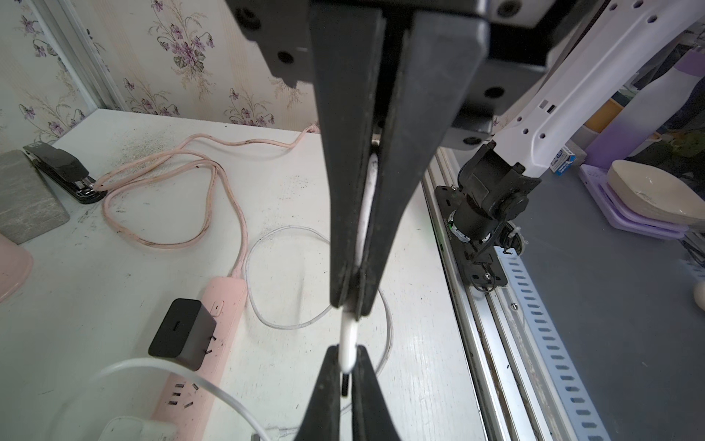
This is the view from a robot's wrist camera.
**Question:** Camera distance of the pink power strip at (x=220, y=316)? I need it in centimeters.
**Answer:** 28.0

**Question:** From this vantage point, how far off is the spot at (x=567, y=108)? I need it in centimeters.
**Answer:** 26.4

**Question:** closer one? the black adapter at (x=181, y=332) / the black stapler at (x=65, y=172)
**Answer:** black adapter

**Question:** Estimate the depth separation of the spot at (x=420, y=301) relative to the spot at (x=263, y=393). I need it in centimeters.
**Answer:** 8.7

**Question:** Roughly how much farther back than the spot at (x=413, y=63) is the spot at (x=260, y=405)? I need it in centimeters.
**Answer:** 19.6

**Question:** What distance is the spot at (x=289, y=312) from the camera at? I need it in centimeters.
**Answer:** 31.9

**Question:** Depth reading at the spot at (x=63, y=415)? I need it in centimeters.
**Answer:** 23.5

